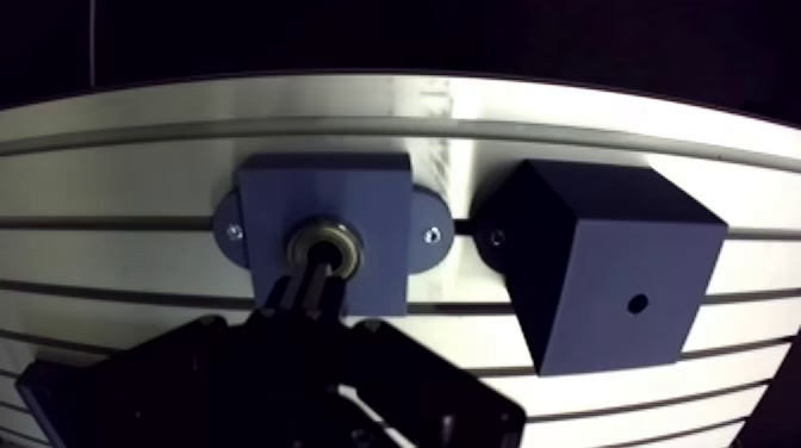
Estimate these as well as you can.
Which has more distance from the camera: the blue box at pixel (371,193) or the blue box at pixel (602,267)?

blue box at pixel (371,193)

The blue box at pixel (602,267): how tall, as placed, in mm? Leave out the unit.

70

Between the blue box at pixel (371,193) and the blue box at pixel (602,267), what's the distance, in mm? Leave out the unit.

99

